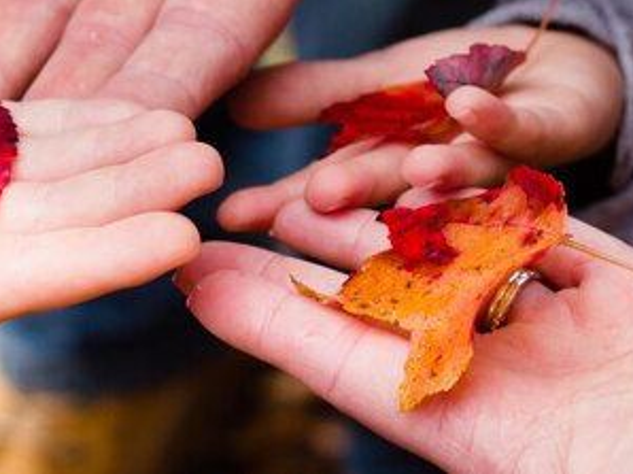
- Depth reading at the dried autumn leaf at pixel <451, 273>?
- Around 384mm
